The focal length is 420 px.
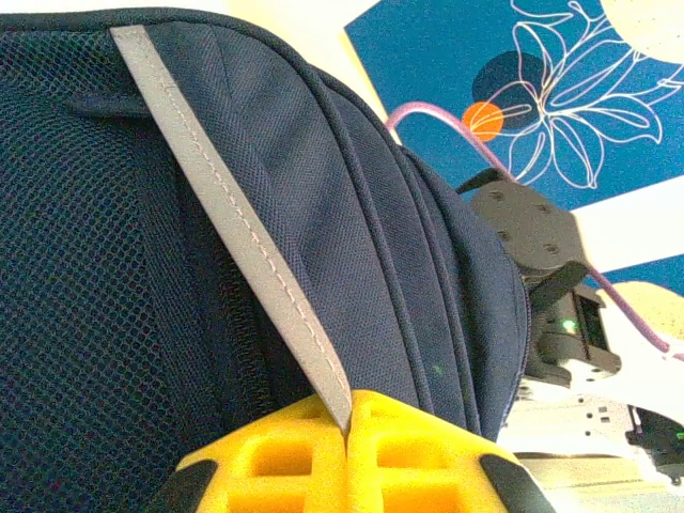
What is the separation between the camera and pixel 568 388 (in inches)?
10.15

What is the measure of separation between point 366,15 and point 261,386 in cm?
67.0

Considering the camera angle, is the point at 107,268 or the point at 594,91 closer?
the point at 107,268

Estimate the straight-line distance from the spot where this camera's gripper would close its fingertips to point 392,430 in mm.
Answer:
23

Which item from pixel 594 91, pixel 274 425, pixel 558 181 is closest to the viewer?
pixel 274 425

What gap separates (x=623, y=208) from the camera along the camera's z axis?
0.63m

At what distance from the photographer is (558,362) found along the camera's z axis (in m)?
0.26

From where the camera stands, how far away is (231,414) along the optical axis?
0.09 m

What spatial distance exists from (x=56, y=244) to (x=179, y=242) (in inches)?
1.12

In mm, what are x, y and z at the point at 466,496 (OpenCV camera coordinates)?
(17, 33, 57)

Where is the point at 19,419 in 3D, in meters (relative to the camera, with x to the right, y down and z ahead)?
(-0.070, 0.036, 0.090)

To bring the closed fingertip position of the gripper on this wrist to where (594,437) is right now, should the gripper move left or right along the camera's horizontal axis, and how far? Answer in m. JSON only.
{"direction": "right", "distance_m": 0.279}

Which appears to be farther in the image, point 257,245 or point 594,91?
point 594,91

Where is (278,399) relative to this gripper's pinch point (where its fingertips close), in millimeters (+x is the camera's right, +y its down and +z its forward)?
(-16, -2, 2)

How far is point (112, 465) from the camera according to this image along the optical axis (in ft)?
0.30

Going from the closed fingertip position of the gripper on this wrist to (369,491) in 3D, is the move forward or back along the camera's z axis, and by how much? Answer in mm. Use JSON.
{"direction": "back", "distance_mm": 38}

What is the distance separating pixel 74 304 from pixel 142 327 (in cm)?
1.7

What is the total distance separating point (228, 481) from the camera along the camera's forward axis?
5.9 centimetres

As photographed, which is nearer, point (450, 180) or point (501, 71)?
point (501, 71)

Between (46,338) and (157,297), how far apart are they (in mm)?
26

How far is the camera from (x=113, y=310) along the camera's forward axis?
9.7 centimetres

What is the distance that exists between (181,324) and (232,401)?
0.02 meters

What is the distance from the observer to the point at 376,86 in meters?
0.68

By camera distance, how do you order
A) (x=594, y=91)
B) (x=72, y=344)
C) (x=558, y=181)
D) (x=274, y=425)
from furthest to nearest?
(x=558, y=181), (x=594, y=91), (x=72, y=344), (x=274, y=425)

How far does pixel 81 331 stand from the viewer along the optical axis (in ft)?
0.31

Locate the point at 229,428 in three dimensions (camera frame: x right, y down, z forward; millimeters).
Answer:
(-25, 39, 94)

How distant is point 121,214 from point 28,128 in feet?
0.11
